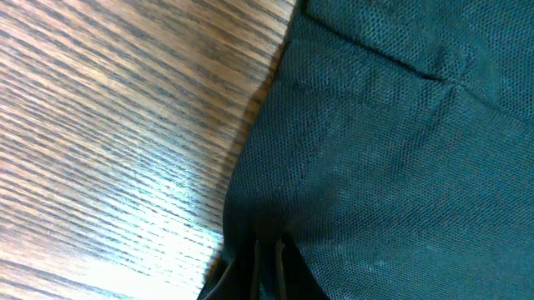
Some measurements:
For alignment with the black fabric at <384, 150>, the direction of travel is right.
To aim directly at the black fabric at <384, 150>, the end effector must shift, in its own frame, up.
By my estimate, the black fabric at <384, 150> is 0.088 m from the camera.
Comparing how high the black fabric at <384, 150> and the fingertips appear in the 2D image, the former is higher.
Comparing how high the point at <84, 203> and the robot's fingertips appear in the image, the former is higher.
